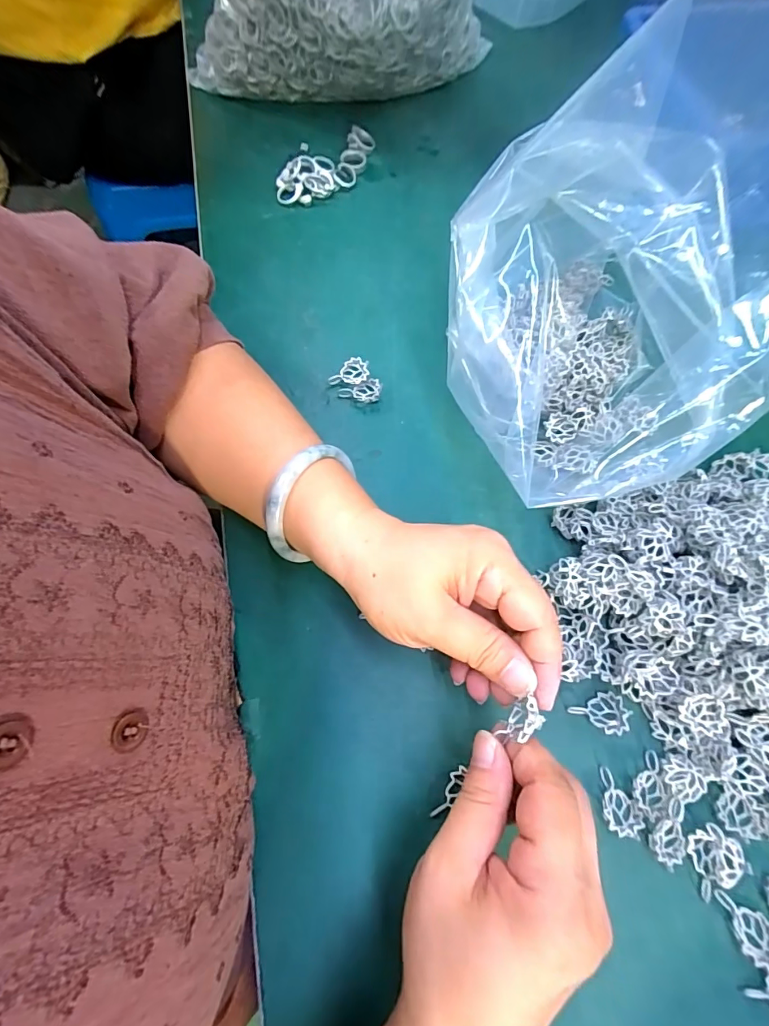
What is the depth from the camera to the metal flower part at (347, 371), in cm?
33.8
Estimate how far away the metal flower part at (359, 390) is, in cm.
33.4
